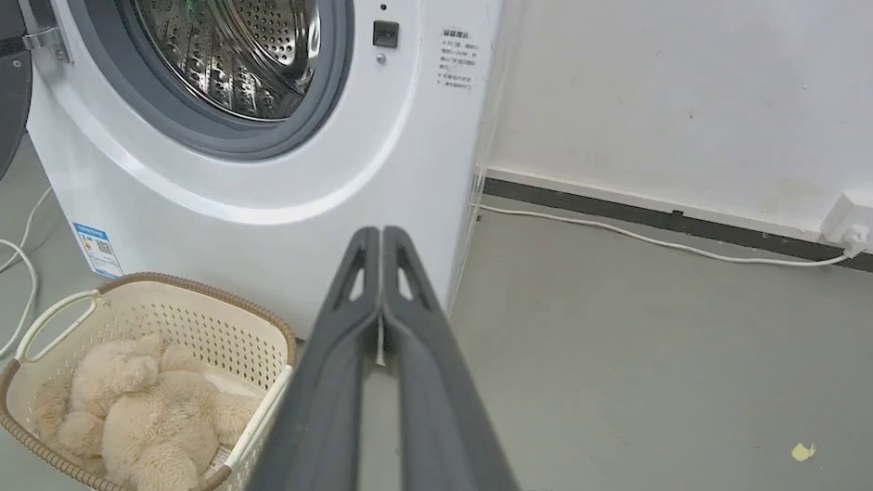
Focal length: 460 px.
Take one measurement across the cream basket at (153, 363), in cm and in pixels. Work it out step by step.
Physical size ≈ 25.9 cm
Opposite edges: (95, 490), (191, 281)
Size in pixels = √((191 - 95)² + (490 - 281)²) = 230 px
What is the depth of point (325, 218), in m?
0.52
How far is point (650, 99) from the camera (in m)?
0.82
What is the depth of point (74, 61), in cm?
54.7
